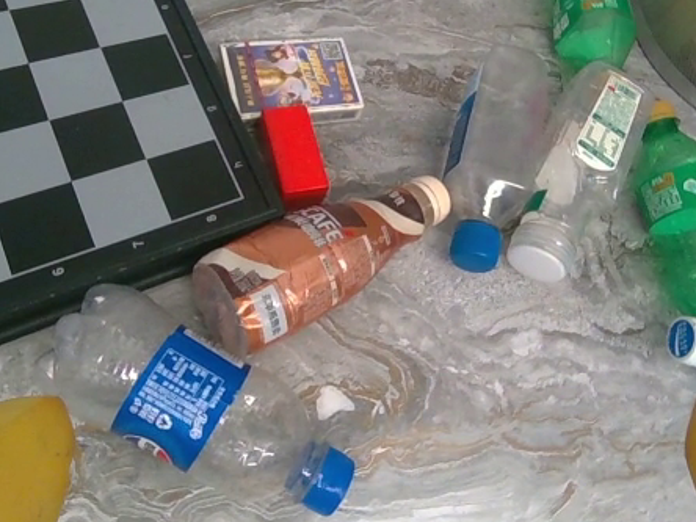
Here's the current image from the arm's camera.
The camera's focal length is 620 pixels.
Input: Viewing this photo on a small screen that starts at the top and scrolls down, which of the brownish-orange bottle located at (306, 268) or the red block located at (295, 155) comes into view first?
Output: the red block
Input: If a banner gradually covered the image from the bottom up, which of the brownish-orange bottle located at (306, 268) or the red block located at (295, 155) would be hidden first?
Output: the brownish-orange bottle
